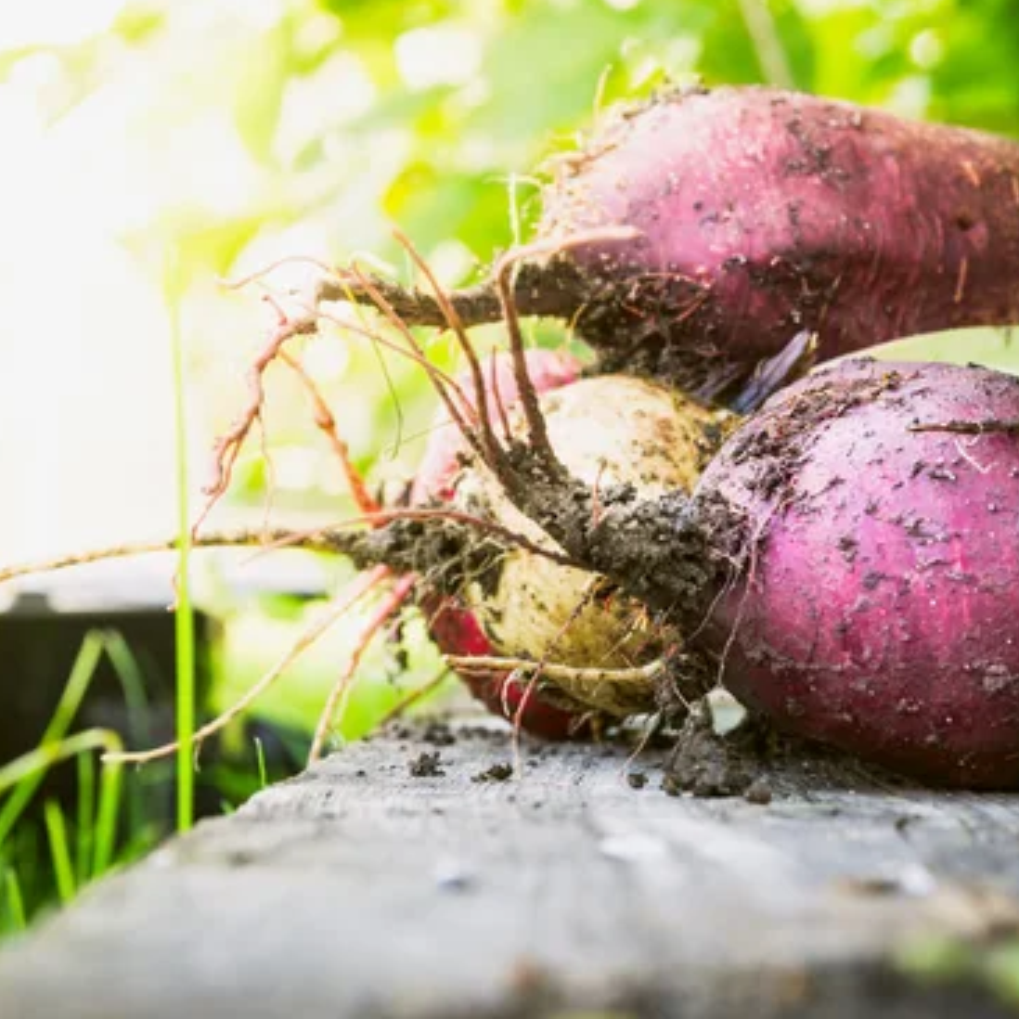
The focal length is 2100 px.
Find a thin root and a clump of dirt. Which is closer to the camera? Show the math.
Thin root: pixel (558, 669), depth ≈ 36.6 cm
Clump of dirt: pixel (716, 761), depth ≈ 33.2 cm
Comparison: 33.2 < 36.6
Closer: clump of dirt
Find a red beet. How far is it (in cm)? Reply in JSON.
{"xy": [931, 572], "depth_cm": 34.7}
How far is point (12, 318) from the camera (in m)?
0.285
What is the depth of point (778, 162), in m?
0.436
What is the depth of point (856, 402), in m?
0.368
